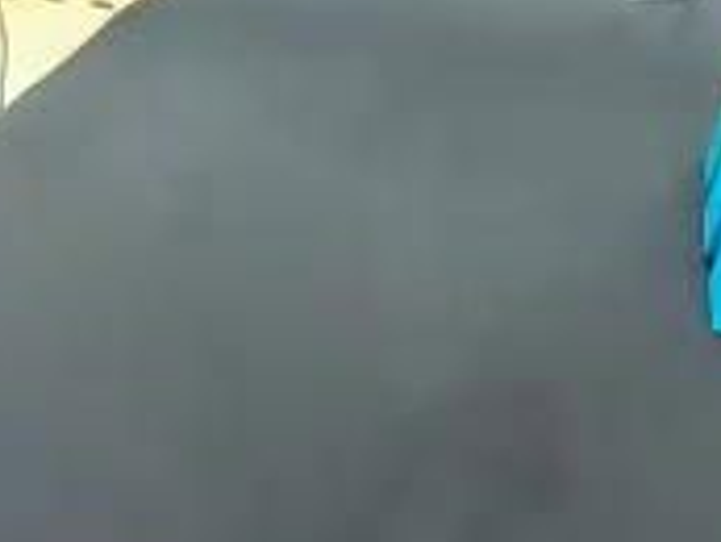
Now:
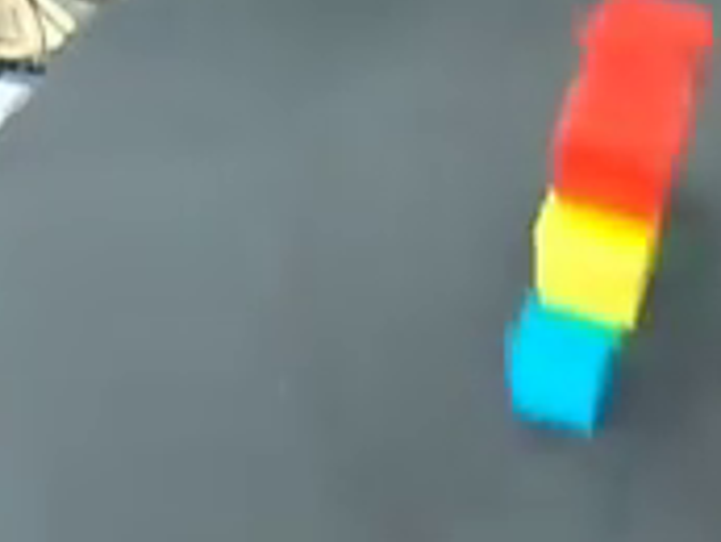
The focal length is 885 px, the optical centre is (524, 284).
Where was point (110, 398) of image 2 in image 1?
[238, 342]
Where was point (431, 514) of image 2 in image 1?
[672, 428]
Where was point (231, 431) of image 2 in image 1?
[415, 366]
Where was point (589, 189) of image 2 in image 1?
out of view
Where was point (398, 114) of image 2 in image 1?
[495, 116]
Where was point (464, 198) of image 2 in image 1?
[591, 179]
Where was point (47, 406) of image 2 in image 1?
[147, 353]
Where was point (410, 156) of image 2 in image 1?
[523, 146]
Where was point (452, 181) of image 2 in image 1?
[573, 166]
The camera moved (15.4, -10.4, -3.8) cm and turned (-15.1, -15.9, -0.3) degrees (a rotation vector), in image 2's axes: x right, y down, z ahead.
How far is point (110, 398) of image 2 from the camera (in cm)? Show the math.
In image 1: (238, 342)
Lens distortion: too large to triangulate
Depth by eye ≈ 33.0 cm
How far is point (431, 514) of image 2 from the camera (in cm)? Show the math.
In image 1: (672, 428)
Lens distortion: small
Without the rotation = (672, 428) rotated by (15.1, 15.9, 0.3) degrees = (943, 196)
Parallax in x = 943 - 431 = 512 px
Pixels from centre = 943 - 524 = 419 px
Depth = (focal length * move right - pixels from centre * move ahead) / parallax = (885 * 15.4 - 419 * (-3.8)) / 512 = (13629 - (-1592.2)) / 512 = 15221.2 / 512 = 29.7 cm
